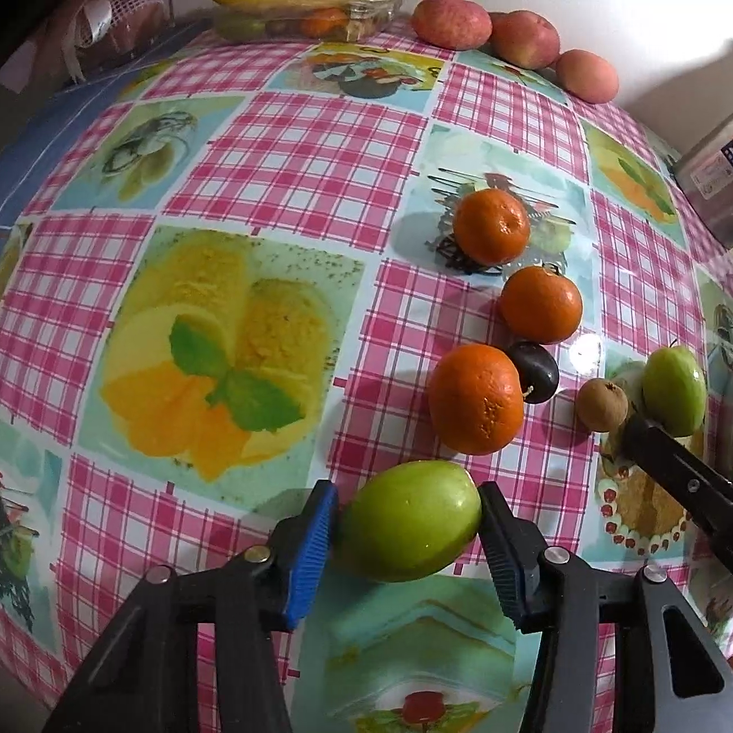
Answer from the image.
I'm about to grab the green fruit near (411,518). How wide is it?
Around 45 mm, I'd say.
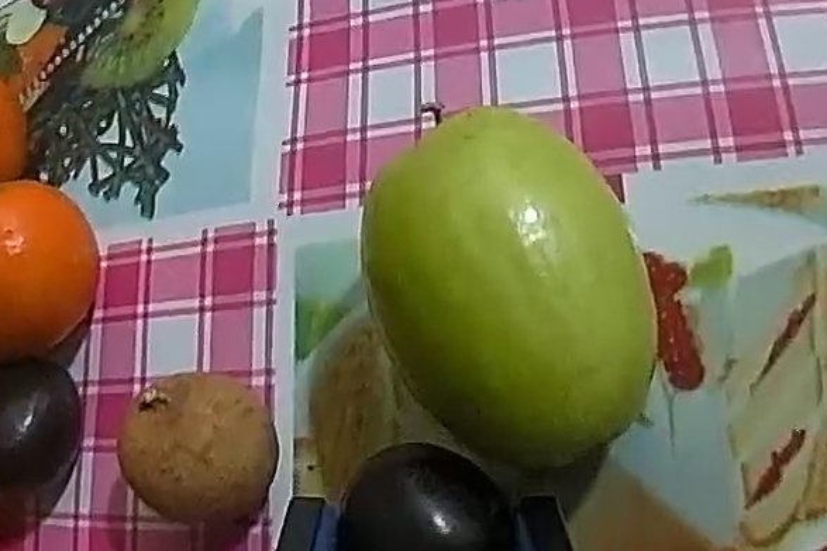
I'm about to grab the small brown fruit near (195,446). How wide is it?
Around 26 mm, I'd say.
